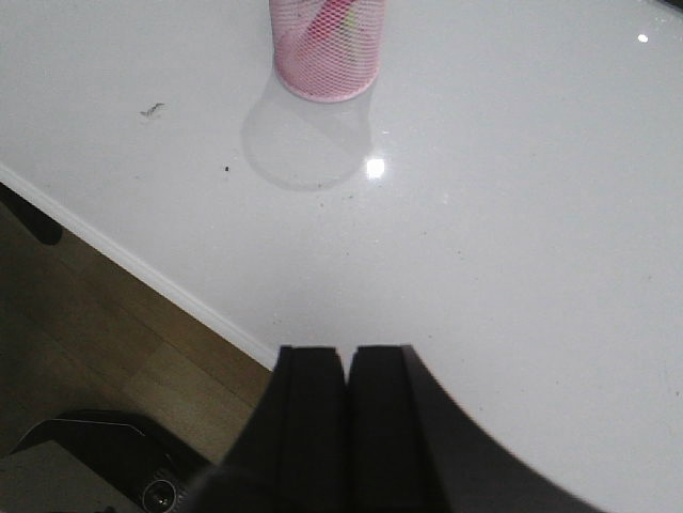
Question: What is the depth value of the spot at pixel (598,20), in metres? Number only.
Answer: 0.436

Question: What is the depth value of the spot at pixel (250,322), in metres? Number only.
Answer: 0.318

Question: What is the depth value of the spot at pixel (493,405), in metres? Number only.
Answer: 0.304

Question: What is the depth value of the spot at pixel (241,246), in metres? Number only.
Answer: 0.340

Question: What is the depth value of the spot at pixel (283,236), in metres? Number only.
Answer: 0.344

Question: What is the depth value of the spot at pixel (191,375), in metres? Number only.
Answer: 1.064

